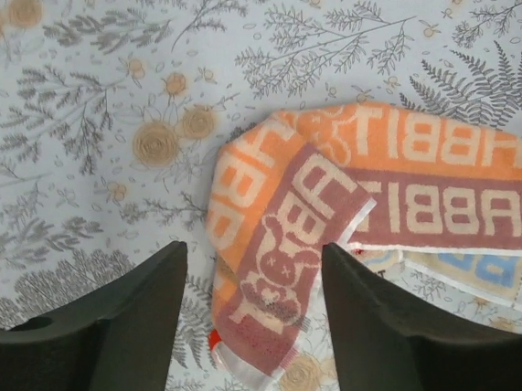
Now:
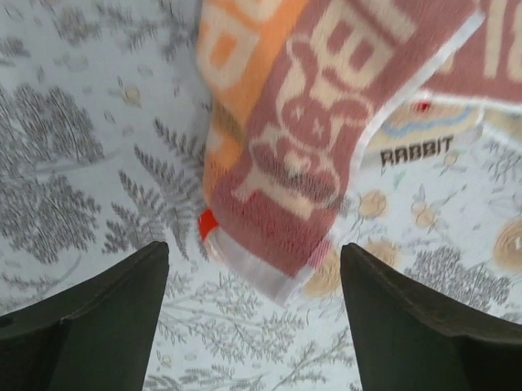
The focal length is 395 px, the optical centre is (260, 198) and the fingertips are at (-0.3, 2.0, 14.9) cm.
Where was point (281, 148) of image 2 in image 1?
[259, 286]
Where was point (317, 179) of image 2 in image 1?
[284, 305]
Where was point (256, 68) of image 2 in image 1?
[242, 236]
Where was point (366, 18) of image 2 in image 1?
[306, 205]
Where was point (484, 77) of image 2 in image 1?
[392, 232]
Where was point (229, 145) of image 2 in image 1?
[227, 284]
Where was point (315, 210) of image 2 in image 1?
[285, 327]
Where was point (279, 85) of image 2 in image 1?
[258, 245]
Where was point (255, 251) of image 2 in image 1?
[245, 357]
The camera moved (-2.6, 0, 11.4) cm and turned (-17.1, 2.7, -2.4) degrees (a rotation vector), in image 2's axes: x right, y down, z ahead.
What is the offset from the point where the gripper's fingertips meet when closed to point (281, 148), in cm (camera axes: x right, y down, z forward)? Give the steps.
In image 1: (259, 286)
Lens distortion: small
Corrected for the turn = (259, 286) rotated by (17.1, -2.7, 2.4) degrees = (239, 166)
Shift in x = 239 - 281 = -42 px
Pixels from centre = 239 - 260 = -21 px
Depth = (focal length · move right - pixels from centre · move ahead) / shift = (395 · (-2.6) - (-21) · 11.4) / (-42) = (-1027 - (-239.4)) / (-42) = -787.6 / (-42) = 18.8 cm
Right of the camera = (x - centre x) · depth / focal length = (281 - 260) · 18.8 / 395 = 1.0 cm
Down from the camera = (y - centre y) · depth / focal length = (148 - 198) · 18.8 / 395 = -2.4 cm
From the fingertips = (right, down, depth) - fingertips = (1.0, -2.4, 18.8) - (-0.3, 2.0, 14.9) = (1.3, -4.4, 3.9) cm
Between the fingers? no
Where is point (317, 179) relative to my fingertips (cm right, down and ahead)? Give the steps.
In image 1: (284, 305)
Lens distortion: small
Corrected for the turn = (284, 305) rotated by (17.1, -2.7, 2.4) degrees = (263, 185)
Shift in x = 263 - 317 = -54 px
Pixels from centre = 263 - 260 = 3 px
Depth = (focal length · move right - pixels from centre · move ahead) / shift = (395 · (-2.6) - 3 · 11.4) / (-54) = (-1027 - 34.2) / (-54) = -1061.2 / (-54) = 19.7 cm
Right of the camera = (x - centre x) · depth / focal length = (317 - 260) · 19.7 / 395 = 2.8 cm
Down from the camera = (y - centre y) · depth / focal length = (179 - 198) · 19.7 / 395 = -0.9 cm
From the fingertips = (right, down, depth) - fingertips = (2.8, -0.9, 19.7) - (-0.3, 2.0, 14.9) = (3.1, -2.9, 4.8) cm
Between the fingers? no
